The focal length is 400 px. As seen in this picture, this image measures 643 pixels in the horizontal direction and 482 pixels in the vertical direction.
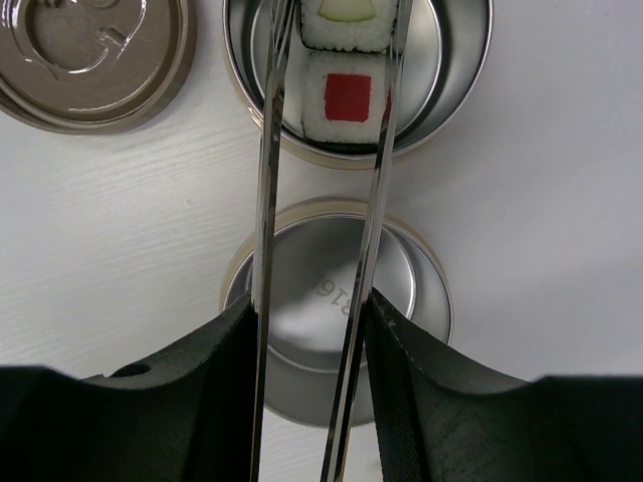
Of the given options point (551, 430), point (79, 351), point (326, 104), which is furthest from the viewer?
point (79, 351)

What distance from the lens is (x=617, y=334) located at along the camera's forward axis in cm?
25.1

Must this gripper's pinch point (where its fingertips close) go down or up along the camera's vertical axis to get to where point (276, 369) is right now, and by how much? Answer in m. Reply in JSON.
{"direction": "down", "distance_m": 0.050}

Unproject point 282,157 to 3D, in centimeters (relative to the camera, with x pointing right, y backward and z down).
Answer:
(-2.1, -21.7, -4.8)

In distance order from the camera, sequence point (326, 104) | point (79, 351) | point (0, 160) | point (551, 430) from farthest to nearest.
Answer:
point (79, 351)
point (0, 160)
point (326, 104)
point (551, 430)

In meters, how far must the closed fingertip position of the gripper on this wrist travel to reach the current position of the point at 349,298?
0.085

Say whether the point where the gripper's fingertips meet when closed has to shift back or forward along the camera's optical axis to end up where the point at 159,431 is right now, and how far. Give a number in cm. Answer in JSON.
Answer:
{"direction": "back", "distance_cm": 9.4}

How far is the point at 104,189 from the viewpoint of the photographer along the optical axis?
0.216 m

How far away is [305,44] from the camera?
17.9cm

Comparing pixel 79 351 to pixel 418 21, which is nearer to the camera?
pixel 418 21

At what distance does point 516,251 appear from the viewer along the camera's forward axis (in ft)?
0.773

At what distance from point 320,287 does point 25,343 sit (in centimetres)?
18.0

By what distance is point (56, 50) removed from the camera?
0.196 meters

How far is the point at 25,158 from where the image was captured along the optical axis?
0.210 meters

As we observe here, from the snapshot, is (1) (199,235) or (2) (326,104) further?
(1) (199,235)

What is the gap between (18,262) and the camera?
222 mm

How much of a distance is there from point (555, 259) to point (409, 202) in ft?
0.324

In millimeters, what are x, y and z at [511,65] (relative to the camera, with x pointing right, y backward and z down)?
(104, -212, -97)

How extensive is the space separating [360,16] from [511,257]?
0.159 metres

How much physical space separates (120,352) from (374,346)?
0.179 m

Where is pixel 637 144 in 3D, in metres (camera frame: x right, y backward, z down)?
(0.183, -0.225, -0.058)

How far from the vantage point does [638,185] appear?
0.230 meters

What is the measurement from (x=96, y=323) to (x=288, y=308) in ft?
0.377

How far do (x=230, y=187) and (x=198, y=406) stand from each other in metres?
0.161

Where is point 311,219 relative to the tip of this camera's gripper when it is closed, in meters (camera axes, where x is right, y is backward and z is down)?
(0.000, -0.026, -0.031)

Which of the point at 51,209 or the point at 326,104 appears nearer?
the point at 326,104

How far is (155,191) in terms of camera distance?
0.218 metres
